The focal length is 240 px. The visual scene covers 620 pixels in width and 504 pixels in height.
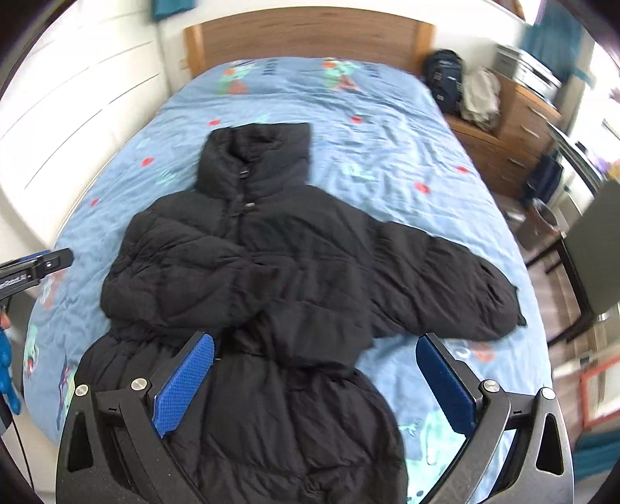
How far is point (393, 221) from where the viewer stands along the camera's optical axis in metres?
0.437

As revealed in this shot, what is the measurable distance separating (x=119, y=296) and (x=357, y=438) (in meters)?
0.410

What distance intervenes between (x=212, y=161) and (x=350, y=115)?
577 mm

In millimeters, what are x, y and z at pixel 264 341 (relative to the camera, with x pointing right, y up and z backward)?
(-64, -100, -291)

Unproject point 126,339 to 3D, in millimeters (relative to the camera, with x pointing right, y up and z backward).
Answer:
(-309, -124, -286)

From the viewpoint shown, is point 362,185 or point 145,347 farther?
point 362,185

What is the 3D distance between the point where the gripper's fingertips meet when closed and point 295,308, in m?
0.190

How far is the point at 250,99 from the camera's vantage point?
0.879 meters

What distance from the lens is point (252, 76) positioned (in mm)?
923

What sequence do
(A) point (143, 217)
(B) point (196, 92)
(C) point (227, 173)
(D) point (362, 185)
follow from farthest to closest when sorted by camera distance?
1. (B) point (196, 92)
2. (D) point (362, 185)
3. (C) point (227, 173)
4. (A) point (143, 217)

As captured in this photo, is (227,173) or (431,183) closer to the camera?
(227,173)

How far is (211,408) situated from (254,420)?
58mm

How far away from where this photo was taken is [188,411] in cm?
23.2

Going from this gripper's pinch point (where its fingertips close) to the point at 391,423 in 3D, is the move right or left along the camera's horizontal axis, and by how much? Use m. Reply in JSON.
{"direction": "right", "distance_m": 0.099}

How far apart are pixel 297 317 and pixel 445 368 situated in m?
0.241

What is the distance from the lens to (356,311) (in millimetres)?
330

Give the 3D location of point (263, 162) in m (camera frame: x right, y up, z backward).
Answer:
(-0.107, 0.211, -0.456)

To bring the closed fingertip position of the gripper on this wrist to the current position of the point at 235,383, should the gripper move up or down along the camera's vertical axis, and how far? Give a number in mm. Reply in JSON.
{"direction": "down", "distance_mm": 114}

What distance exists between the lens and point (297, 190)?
18.04 inches

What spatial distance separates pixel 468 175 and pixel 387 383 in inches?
26.95

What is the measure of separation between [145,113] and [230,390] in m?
1.796

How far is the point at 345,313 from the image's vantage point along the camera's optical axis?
32.8cm

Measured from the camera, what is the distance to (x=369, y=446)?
23.4 cm

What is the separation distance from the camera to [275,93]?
89.6 centimetres

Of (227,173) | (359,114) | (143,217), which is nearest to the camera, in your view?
(143,217)

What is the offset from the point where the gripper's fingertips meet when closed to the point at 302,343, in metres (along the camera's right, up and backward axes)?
(-0.017, -0.062, -0.153)

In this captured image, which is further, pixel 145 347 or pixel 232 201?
pixel 232 201
